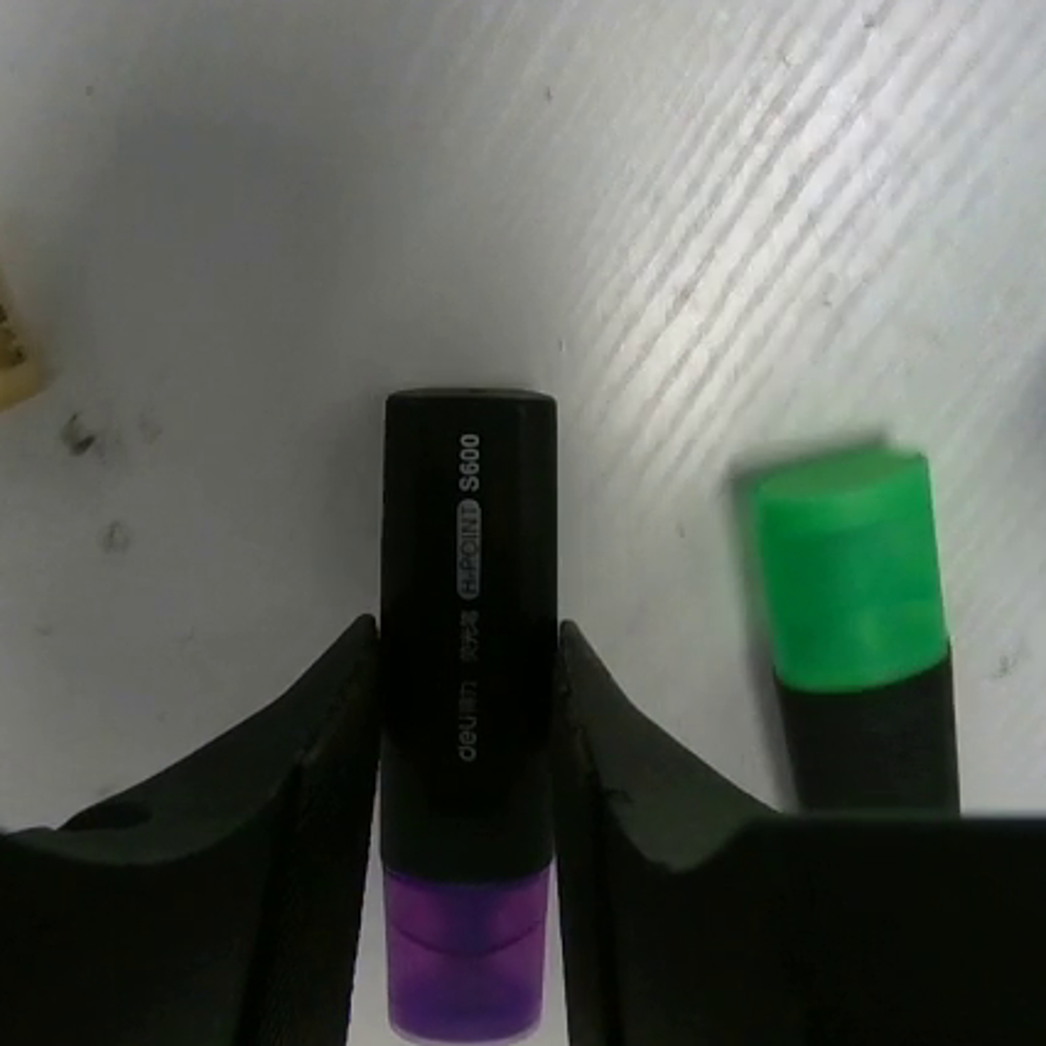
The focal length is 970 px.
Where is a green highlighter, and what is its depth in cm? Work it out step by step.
Pixel: (843, 519)
Edges: (772, 646), (945, 625)
Size in the image = sqrt((945 - 772)^2 + (646 - 625)^2) = 174 px
True size: about 2.6 cm
Distance from the camera = focal length * true size / size in the image = 970 * 2.6 / 174 = 14.5 cm
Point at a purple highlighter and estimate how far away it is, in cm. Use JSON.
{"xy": [467, 455], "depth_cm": 12.8}
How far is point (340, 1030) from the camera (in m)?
0.10
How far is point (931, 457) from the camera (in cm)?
14.9
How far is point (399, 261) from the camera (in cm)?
13.9
